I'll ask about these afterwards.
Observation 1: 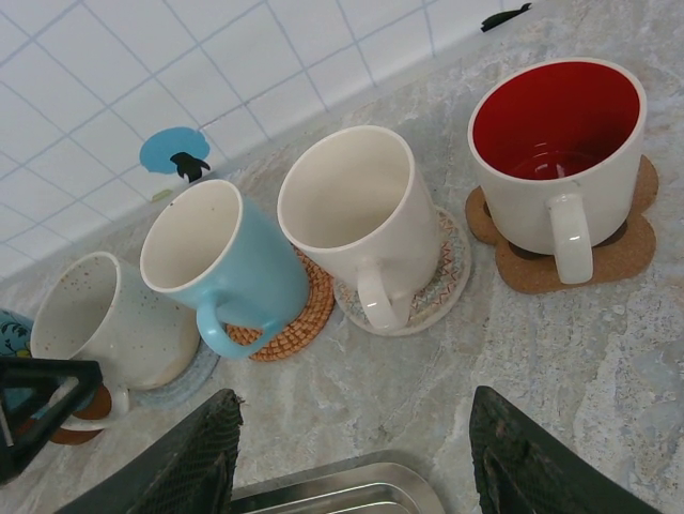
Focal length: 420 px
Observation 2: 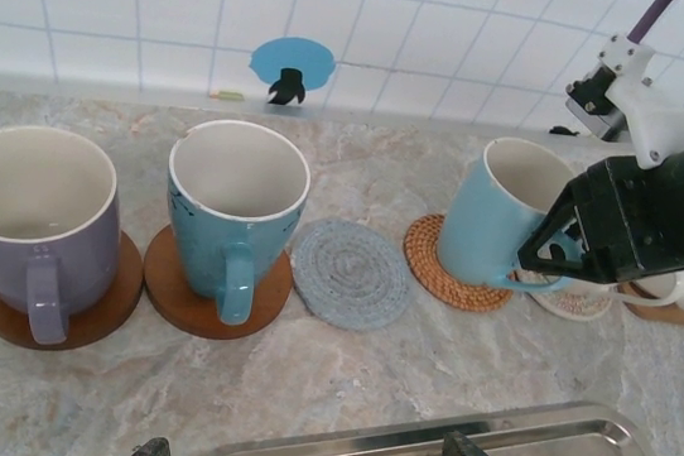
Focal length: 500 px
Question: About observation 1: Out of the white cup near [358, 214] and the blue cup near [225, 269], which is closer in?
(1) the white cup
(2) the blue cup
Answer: 2

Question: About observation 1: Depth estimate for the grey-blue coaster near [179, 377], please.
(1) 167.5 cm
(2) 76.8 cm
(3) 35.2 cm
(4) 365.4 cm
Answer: 3

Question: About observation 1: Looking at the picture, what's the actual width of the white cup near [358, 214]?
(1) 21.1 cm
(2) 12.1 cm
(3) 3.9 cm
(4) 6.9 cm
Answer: 4

